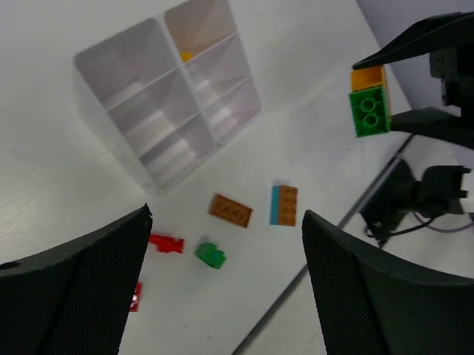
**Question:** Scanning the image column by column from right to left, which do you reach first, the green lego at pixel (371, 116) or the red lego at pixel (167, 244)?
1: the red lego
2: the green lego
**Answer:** 2: the green lego

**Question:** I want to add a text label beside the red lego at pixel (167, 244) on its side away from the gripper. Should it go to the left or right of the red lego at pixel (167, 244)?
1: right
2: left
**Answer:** 2: left

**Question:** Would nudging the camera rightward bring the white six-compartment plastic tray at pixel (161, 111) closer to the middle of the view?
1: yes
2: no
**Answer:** 2: no

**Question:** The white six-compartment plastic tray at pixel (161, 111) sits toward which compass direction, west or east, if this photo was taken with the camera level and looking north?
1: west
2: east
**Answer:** 1: west

